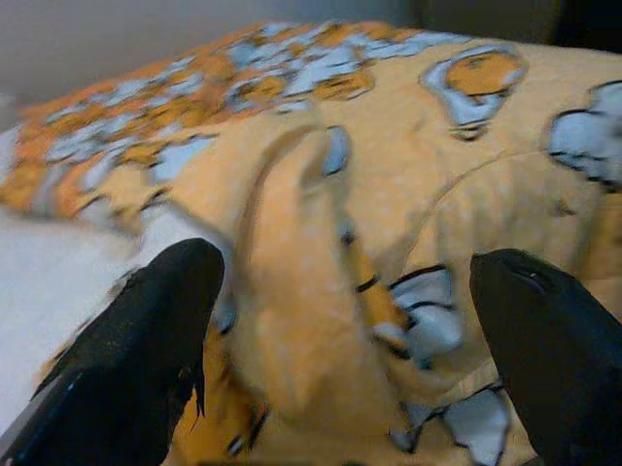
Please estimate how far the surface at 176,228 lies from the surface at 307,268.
0.120 meters
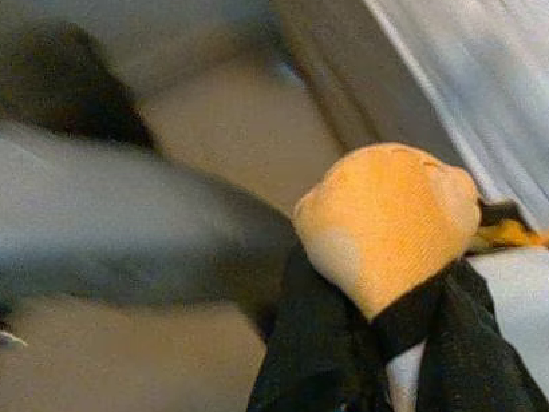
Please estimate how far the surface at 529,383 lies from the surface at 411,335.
0.016 meters
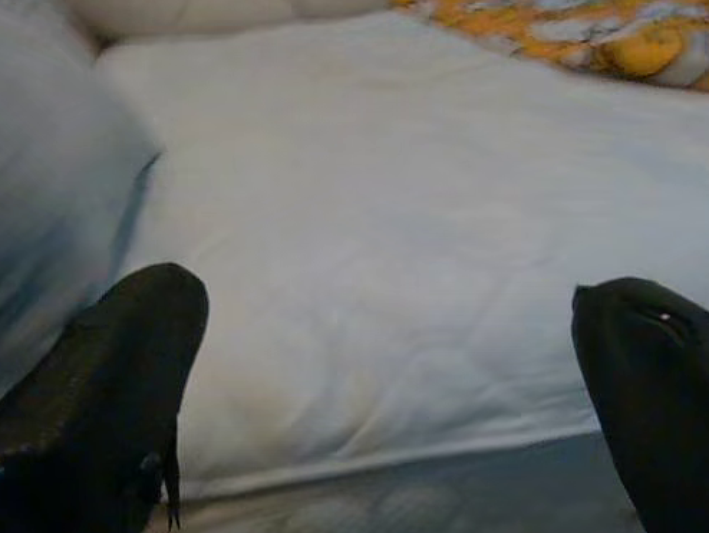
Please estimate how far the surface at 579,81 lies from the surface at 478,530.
0.671 meters
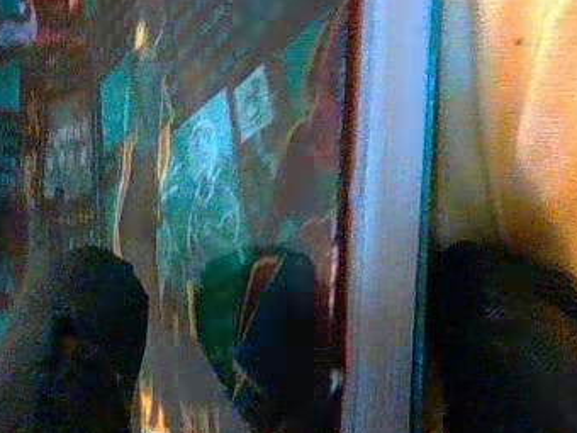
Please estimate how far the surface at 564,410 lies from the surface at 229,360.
0.054 meters
